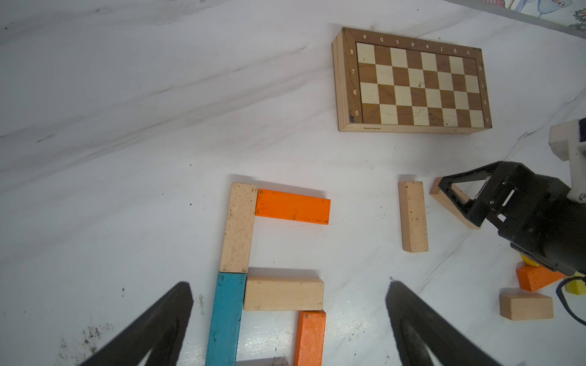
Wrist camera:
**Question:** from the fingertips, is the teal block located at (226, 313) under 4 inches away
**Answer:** No.

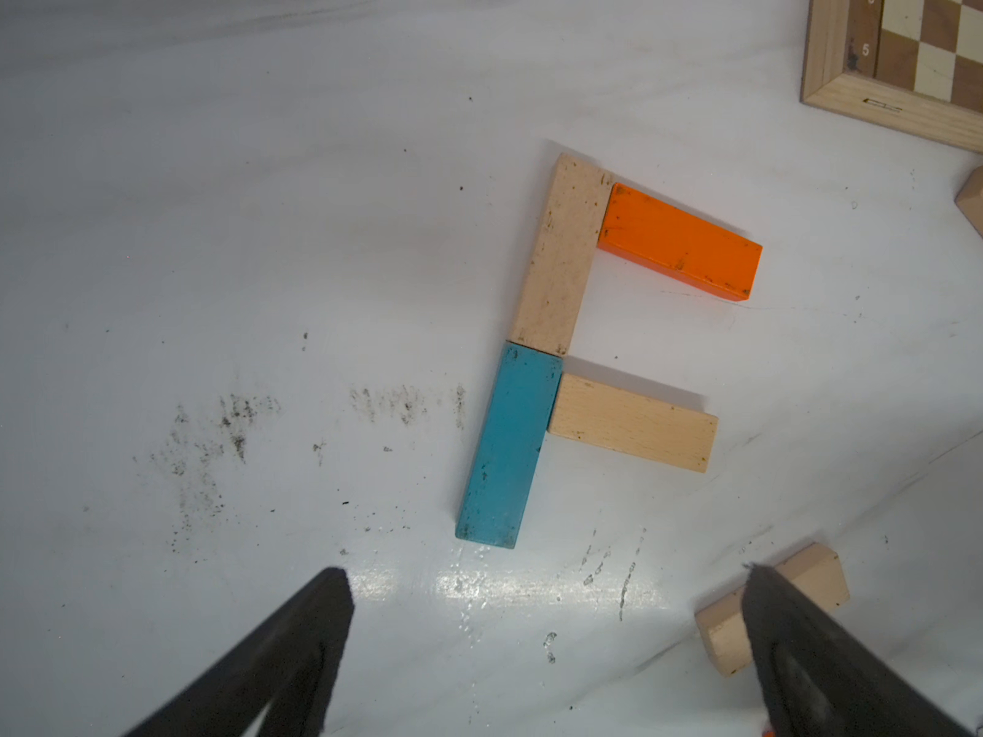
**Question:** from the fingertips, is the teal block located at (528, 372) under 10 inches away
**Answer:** Yes.

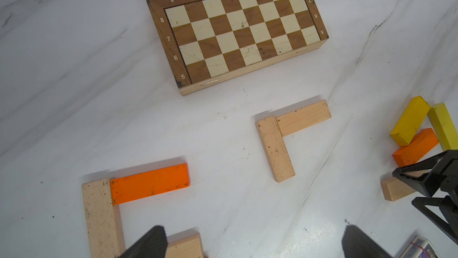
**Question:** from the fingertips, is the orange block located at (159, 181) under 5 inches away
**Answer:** No.

